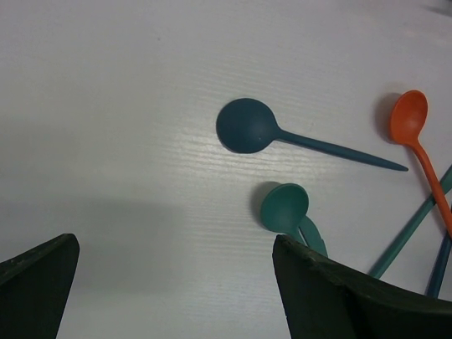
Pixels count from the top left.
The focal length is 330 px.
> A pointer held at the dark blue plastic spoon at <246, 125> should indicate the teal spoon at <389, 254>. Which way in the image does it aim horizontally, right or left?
right
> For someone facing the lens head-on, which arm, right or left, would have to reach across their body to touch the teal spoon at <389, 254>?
right
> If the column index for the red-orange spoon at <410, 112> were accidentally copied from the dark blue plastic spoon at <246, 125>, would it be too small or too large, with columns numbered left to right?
too small
